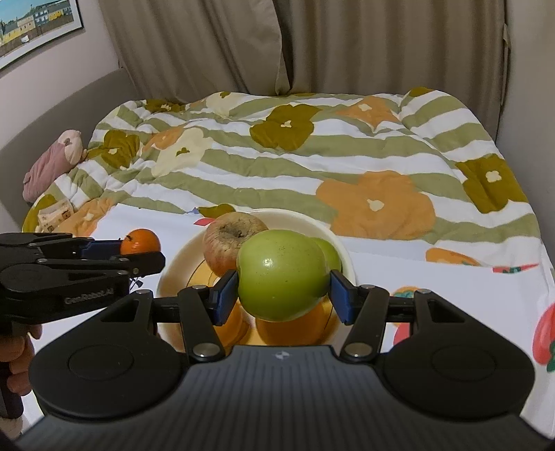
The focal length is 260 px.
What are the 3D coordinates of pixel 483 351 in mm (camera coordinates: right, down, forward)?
(53, 36, 44)

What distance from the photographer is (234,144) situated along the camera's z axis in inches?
34.57

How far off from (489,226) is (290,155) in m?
0.596

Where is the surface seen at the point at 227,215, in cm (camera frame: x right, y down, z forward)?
(-5.5, 0.1, 26.2)

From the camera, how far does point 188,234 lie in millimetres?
354

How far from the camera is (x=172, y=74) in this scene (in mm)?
1310

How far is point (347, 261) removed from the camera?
23.4cm

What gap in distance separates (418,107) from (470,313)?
2.821 feet

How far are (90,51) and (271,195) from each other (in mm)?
1579

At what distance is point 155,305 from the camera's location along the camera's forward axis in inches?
3.34

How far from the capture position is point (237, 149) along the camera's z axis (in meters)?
0.858

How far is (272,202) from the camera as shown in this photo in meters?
0.646

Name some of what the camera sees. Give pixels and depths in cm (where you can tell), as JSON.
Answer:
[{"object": "large green apple", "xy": [283, 274], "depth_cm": 11.9}, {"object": "pink soft toy", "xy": [52, 163]}]

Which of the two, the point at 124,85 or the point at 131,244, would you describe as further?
the point at 124,85

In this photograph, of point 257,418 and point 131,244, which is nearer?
point 257,418

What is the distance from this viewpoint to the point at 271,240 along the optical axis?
0.131 meters

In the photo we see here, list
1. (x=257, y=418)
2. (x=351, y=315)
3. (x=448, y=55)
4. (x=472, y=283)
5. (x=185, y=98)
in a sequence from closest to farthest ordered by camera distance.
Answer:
(x=257, y=418) < (x=351, y=315) < (x=472, y=283) < (x=448, y=55) < (x=185, y=98)

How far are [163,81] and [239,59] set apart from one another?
0.615 m
